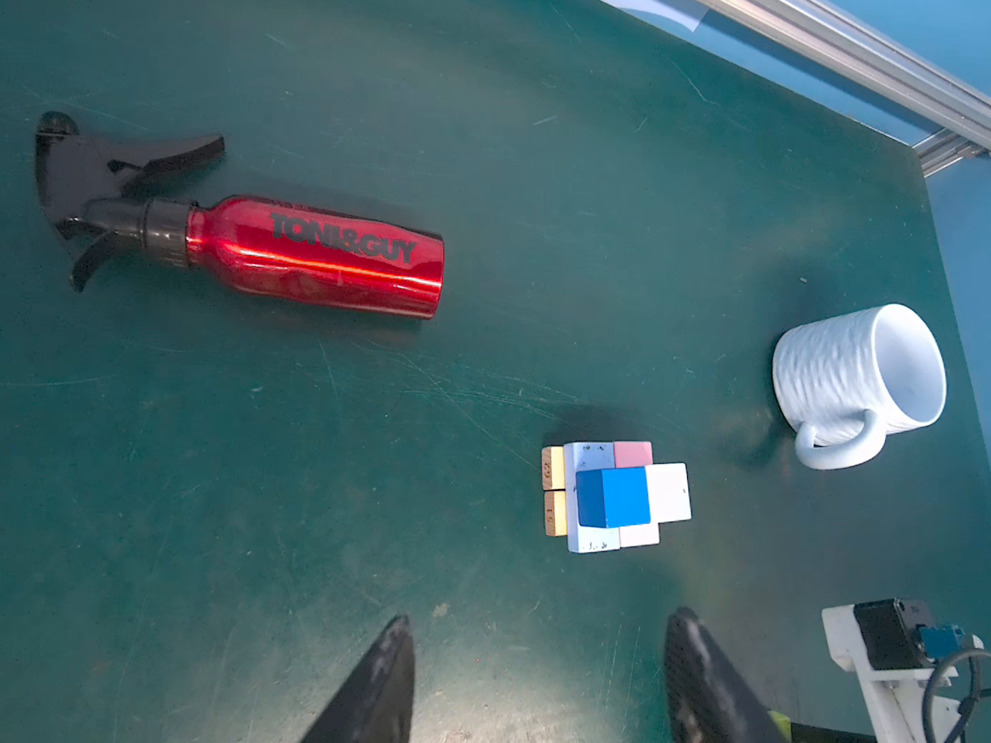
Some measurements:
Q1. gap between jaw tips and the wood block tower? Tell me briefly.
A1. Close to 17.4 cm.

